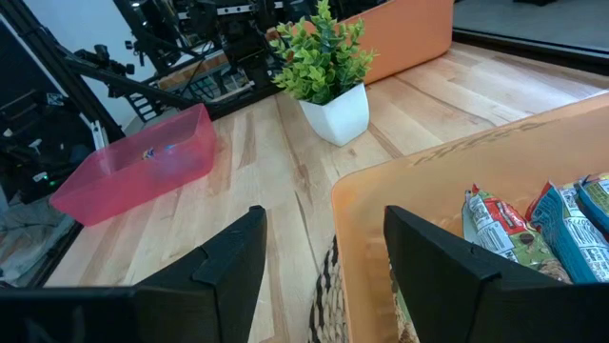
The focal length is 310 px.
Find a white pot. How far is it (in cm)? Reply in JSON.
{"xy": [339, 119], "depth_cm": 38.6}
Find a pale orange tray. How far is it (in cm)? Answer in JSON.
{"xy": [550, 146], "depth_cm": 21.4}
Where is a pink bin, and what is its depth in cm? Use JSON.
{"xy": [119, 179], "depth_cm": 47.3}
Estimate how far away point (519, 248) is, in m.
0.186
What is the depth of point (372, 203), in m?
0.240
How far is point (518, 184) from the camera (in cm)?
22.7
